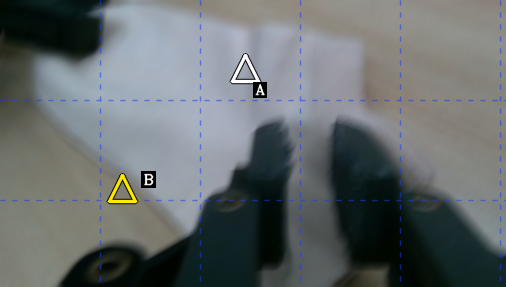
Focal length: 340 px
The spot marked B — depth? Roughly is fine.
0.14 m.

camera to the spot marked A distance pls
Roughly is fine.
0.13 m.

